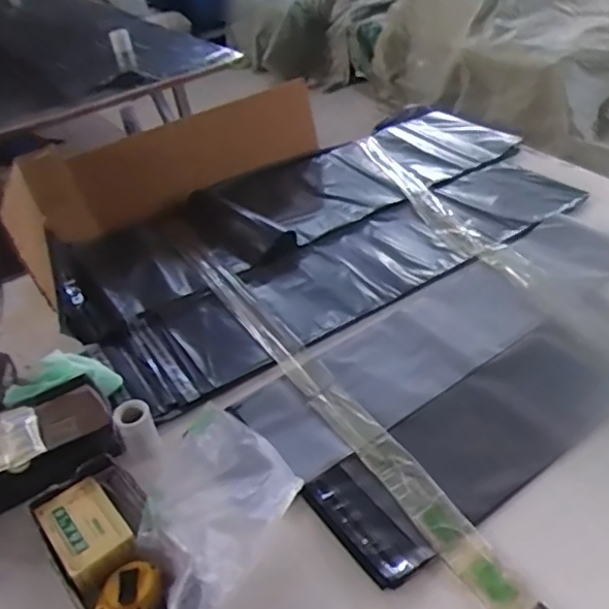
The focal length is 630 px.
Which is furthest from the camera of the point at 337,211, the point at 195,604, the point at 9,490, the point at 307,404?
the point at 337,211

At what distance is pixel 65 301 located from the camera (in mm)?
1012

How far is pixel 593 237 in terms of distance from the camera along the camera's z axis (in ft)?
3.345

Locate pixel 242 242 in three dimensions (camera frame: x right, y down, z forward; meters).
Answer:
(-0.114, -0.114, 1.150)

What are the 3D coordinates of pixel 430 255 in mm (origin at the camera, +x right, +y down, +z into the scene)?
(210, -81, 1043)

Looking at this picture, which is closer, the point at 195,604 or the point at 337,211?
the point at 195,604

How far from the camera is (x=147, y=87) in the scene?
6.200 ft

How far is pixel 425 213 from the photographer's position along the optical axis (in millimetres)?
1120

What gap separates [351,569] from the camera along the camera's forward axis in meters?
0.625

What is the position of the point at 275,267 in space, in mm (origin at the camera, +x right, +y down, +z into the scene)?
(-49, -61, 1052)

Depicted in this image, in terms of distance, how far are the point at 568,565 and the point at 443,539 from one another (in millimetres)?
120

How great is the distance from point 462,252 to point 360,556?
22.18 inches

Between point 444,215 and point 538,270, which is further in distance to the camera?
point 444,215

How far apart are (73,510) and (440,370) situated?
0.472m

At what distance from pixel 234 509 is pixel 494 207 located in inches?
30.96

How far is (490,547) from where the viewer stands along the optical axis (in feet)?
2.068

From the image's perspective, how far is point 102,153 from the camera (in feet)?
3.612

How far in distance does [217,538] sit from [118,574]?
0.352 ft

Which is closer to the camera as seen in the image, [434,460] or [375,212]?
[434,460]

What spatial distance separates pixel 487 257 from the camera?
1.001m

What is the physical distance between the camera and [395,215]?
112.8 cm

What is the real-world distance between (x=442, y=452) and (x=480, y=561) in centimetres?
13.0

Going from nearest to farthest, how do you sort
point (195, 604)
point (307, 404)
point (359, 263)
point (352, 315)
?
point (195, 604)
point (307, 404)
point (352, 315)
point (359, 263)
